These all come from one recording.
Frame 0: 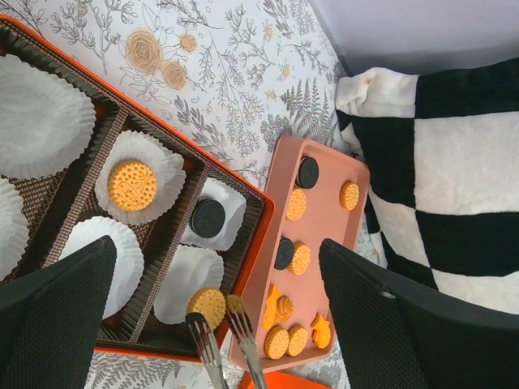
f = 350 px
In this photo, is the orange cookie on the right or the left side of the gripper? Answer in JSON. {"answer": "left"}
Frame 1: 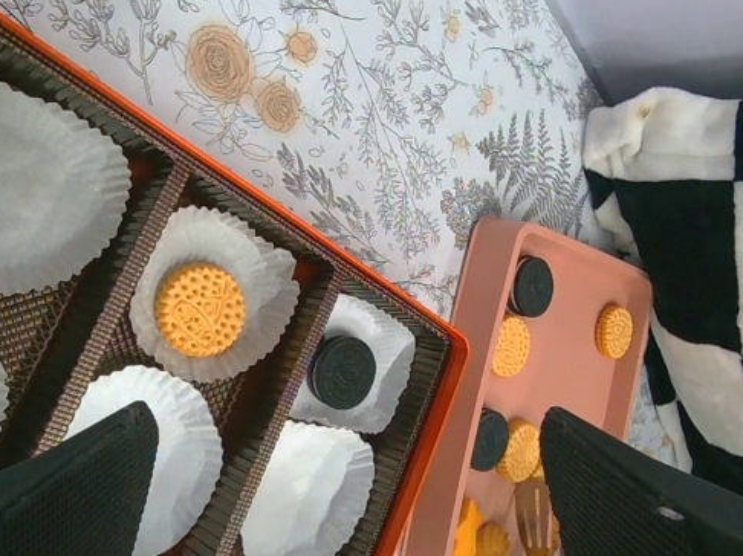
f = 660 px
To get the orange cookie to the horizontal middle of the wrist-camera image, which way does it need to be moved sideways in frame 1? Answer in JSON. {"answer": "right"}
